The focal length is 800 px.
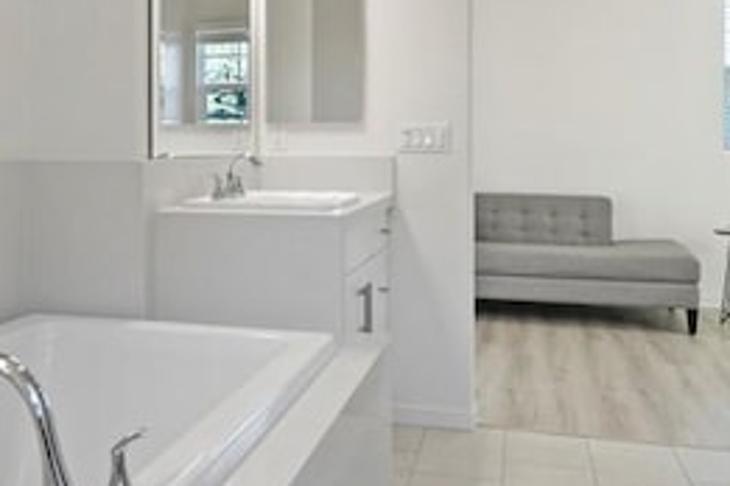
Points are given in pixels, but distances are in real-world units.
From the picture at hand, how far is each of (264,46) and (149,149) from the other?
1.00 meters

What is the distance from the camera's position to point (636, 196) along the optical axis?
5911 millimetres

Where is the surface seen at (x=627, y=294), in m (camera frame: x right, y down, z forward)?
(1.53, 0.27, 5.00)

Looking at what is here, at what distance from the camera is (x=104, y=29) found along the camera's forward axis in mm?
2163

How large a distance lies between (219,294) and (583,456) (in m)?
1.45

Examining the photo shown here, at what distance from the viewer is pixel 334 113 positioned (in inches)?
122

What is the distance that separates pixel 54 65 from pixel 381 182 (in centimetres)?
133

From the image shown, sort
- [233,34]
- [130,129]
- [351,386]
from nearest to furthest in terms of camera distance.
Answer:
[351,386] < [130,129] < [233,34]

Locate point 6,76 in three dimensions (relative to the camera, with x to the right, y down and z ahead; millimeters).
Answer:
(-1020, -474, 2138)

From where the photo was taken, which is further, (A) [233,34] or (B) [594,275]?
(B) [594,275]

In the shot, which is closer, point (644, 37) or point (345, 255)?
point (345, 255)

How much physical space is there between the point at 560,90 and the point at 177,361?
15.0ft

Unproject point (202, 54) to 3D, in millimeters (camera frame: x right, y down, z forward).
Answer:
(-563, -654, 2642)

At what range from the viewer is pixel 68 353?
2093 mm

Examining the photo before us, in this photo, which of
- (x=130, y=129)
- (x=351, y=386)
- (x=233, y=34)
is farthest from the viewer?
(x=233, y=34)

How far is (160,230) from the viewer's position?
7.61 ft

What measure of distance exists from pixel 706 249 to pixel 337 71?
3752 millimetres

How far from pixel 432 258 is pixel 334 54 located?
0.87 meters

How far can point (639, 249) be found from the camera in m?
5.22

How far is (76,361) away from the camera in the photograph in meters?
2.08

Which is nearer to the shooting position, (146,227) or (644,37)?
(146,227)

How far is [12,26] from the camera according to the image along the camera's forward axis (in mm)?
2145

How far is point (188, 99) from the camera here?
257cm
